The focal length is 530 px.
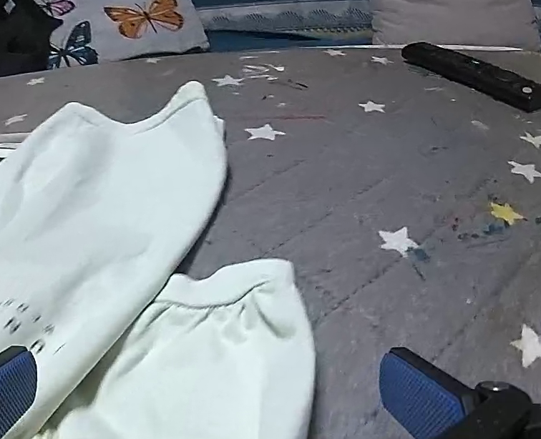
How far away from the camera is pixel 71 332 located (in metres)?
0.217

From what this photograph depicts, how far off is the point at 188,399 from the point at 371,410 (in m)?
0.072

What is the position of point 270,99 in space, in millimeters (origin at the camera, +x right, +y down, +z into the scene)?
(1, -105, 458)

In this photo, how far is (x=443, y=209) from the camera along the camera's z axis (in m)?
0.309

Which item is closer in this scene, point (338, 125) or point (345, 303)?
point (345, 303)

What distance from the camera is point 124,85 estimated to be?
0.518 meters

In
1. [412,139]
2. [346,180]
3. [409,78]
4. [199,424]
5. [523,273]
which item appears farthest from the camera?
[409,78]

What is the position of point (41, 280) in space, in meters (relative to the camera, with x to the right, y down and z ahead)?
(-0.109, 0.030, 0.237)

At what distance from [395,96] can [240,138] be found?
15.4cm

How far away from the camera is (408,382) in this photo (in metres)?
0.119

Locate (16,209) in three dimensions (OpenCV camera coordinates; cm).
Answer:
(-16.1, -0.6, 31.0)

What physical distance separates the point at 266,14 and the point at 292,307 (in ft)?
5.777

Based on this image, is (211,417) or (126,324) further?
(126,324)

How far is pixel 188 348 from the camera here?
0.221 m

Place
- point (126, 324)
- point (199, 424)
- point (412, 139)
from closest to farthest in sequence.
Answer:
1. point (199, 424)
2. point (126, 324)
3. point (412, 139)

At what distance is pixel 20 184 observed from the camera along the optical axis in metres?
0.330

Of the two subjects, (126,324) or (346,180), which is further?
(346,180)

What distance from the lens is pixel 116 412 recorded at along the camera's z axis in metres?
0.194

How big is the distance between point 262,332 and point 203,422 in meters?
0.049

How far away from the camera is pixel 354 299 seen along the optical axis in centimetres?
25.1

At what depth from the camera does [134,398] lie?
0.200m

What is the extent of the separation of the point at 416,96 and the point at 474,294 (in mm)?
257

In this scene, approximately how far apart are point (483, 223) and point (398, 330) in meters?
0.104
